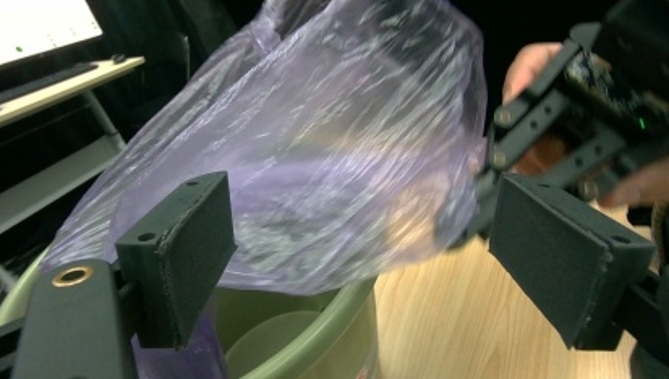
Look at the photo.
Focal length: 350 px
camera depth of the point at (52, 117) (meters) = 1.68
deeper of the point at (85, 15) and the point at (182, 232) = point at (85, 15)
the point at (109, 141)/the point at (21, 164) closer to camera = point at (21, 164)
the point at (85, 59) distance from lens (meters) = 1.74
the point at (98, 26) distance from viewpoint (meters) = 1.72
